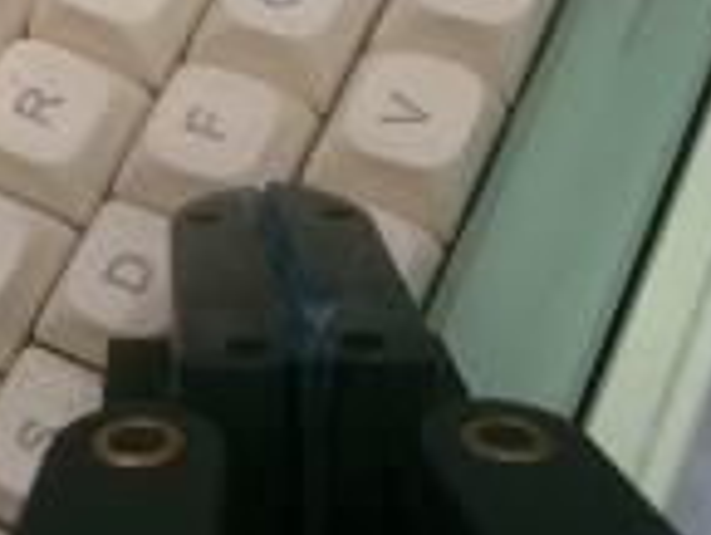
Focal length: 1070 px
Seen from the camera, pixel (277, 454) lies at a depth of 8 centimetres.
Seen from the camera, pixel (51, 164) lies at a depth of 11 centimetres.
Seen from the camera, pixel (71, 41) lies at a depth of 12 centimetres.
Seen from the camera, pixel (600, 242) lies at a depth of 11 centimetres.
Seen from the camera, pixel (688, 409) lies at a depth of 11 centimetres.
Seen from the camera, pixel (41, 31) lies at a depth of 12 centimetres.
